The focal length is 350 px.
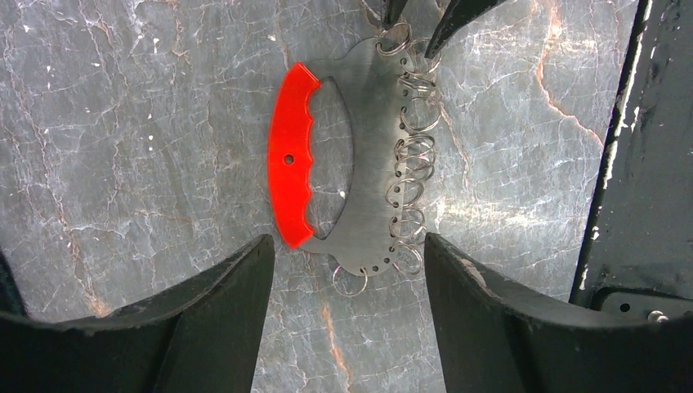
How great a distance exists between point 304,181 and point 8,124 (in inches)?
7.99

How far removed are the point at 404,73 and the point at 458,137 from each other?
0.172 feet

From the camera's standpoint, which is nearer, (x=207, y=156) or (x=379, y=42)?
(x=379, y=42)

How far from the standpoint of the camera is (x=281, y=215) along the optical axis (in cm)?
23.5

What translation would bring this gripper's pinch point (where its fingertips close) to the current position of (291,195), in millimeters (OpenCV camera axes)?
(-38, -20, 83)

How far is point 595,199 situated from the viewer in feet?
0.733

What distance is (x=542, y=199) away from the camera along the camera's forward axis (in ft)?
0.740

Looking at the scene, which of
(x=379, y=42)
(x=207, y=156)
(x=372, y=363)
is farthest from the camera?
(x=372, y=363)

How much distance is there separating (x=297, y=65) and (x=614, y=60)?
18.9 cm

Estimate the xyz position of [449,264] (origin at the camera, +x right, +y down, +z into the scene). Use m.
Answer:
(0.030, 0.021, 0.110)

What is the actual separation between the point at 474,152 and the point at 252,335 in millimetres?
169

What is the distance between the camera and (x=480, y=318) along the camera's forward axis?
84 mm

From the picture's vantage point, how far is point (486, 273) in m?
0.102

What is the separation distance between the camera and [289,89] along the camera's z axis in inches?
8.59

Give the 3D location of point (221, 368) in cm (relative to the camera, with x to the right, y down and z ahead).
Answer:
(-3.3, 4.3, 8.9)

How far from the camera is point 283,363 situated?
0.848 ft

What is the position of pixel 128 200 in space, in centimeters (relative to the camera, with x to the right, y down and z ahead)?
(-15.3, 0.2, 24.1)

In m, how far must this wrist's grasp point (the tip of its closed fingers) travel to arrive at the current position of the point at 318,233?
0.091

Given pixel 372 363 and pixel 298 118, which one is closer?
pixel 298 118

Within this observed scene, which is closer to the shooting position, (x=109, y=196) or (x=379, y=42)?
(x=379, y=42)

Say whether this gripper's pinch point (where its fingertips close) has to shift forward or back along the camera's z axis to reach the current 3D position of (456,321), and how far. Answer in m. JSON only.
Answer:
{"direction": "back", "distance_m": 0.046}

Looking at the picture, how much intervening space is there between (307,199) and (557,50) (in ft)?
0.581

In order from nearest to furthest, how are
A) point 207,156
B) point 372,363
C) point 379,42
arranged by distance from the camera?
1. point 379,42
2. point 207,156
3. point 372,363

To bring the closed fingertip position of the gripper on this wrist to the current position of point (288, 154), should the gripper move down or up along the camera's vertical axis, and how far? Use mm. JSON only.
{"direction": "up", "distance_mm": 46}

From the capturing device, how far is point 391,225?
0.762 ft

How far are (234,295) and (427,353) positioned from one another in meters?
0.193

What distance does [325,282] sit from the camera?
0.245m
